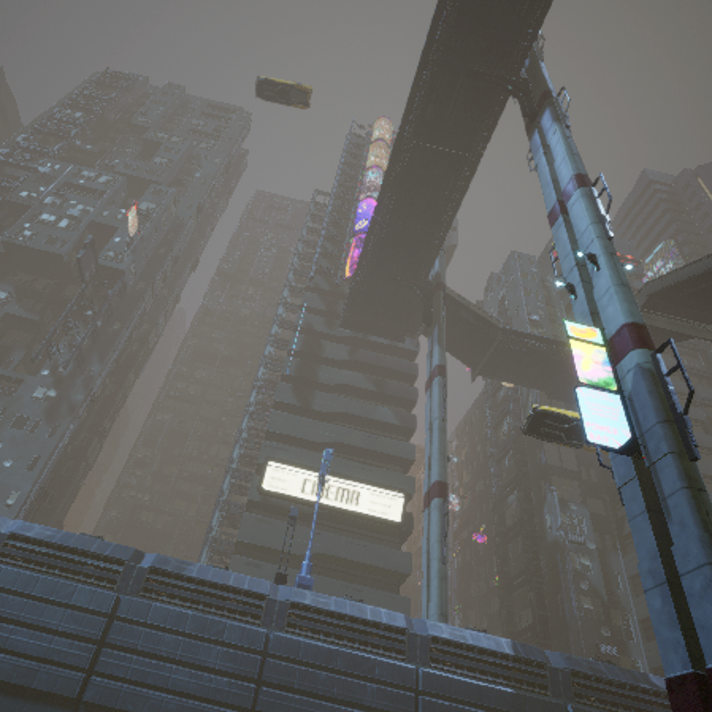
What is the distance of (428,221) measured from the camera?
38.9 m

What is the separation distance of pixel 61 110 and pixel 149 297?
109 feet

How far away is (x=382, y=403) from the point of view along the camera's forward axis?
45130mm

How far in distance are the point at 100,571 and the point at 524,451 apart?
117 feet

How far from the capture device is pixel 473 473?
56707mm

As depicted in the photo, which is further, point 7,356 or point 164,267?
point 164,267

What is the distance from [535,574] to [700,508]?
29032mm

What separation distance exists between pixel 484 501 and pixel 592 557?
47.5ft

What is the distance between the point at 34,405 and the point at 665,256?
87853 millimetres

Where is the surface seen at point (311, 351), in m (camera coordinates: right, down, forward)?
(-4.17, -0.37, 45.46)

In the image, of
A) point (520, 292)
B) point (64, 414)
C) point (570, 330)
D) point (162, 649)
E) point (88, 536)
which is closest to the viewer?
point (570, 330)

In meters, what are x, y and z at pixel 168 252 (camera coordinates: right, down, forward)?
(-20.45, -11.15, 53.51)

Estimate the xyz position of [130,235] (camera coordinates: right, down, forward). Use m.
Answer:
(-22.92, -12.18, 49.54)

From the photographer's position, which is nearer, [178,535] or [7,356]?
[7,356]

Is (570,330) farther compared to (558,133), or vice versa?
(558,133)

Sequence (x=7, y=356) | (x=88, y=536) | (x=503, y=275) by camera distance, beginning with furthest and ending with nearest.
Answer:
(x=503, y=275) > (x=7, y=356) > (x=88, y=536)

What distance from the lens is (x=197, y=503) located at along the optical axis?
2409 inches

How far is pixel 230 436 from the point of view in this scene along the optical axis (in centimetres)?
6866

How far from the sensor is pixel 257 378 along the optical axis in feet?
154

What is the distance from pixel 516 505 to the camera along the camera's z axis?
151 feet

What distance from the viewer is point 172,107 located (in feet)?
240

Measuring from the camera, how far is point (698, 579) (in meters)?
11.2

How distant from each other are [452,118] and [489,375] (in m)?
21.5
